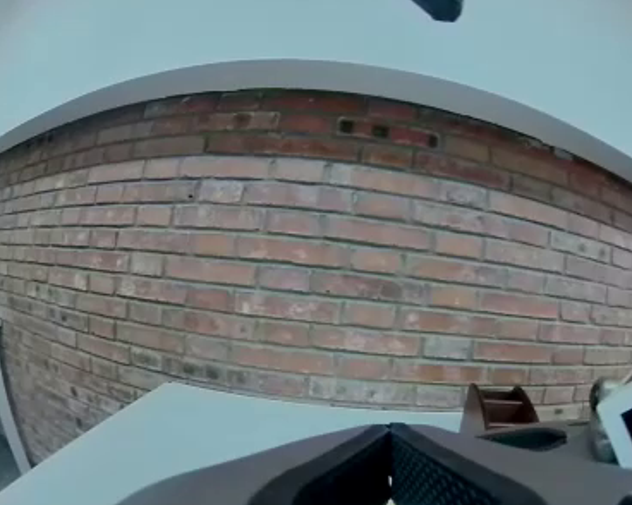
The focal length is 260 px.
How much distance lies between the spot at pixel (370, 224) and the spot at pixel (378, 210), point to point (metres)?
about 0.035 m
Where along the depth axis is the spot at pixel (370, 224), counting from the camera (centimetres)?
about 54.6 cm
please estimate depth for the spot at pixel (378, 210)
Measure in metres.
about 0.546 m
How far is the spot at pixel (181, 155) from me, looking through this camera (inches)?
about 25.1 in
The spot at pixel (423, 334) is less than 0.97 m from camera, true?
yes
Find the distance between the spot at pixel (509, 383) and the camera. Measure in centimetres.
about 44.5 cm
